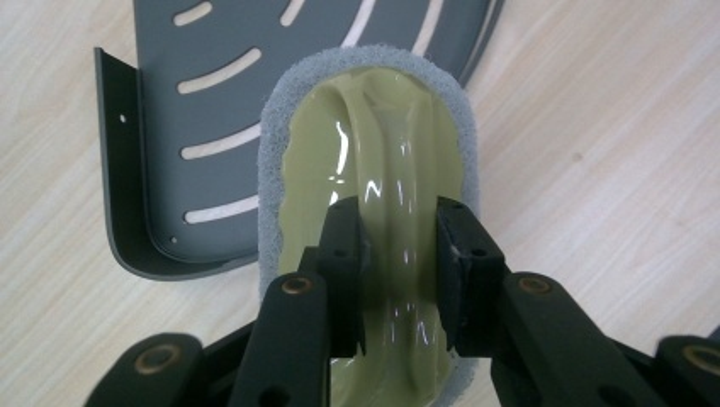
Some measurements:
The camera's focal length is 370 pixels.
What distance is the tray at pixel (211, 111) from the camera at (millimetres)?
The tray at pixel (211, 111) sits 227 mm from the camera.
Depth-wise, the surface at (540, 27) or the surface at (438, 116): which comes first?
Of the surface at (540, 27) and the surface at (438, 116), the camera is closer to the surface at (438, 116).
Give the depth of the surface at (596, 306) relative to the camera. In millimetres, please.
The surface at (596, 306) sits 245 mm from the camera.
